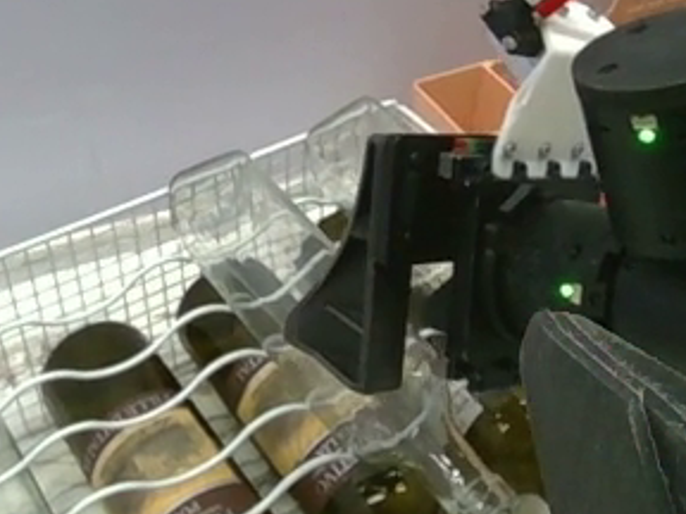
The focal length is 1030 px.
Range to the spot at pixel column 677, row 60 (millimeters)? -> 298
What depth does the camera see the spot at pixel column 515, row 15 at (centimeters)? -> 39.0
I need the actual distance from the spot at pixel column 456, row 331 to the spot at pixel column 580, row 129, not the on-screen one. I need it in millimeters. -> 92
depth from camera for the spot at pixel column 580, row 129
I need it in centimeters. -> 40.3
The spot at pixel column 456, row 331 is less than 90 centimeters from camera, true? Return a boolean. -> true
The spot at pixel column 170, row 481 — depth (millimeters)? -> 524
